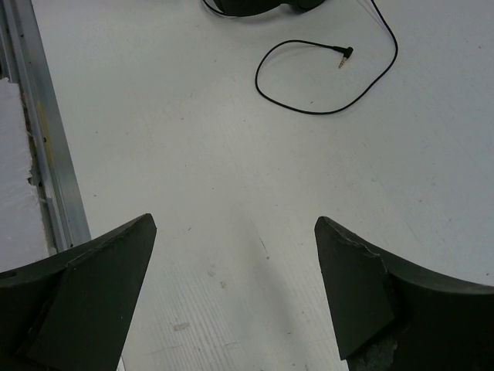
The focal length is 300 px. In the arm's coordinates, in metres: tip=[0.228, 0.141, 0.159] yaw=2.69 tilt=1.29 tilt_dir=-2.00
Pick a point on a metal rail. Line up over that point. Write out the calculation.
Metal rail: pixel (38, 132)
Going straight down, the gripper lands at: (249, 268)
Gap right in the image: about -0.259 m
Gap up in the image: about 0.161 m
Image right, in the arm's axes = (cos(yaw), sin(yaw)) = (cos(2.69), sin(2.69)) = (-0.900, 0.436)
Image up, in the arm's axes = (-sin(yaw), cos(yaw)) = (-0.436, -0.900)
Move = gap right * image right + gap up * image up = -0.259 * (-0.900, 0.436) + 0.161 * (-0.436, -0.900) = (0.163, -0.258) m
Target = tip + move = (0.228, 0.141) + (0.163, -0.258) = (0.391, -0.117) m
Length of the move = sqrt(0.163^2 + (-0.258)^2) = 0.305 m
Lined up before the move (within 0.02 m)? 0.305 >= 0.02, so no
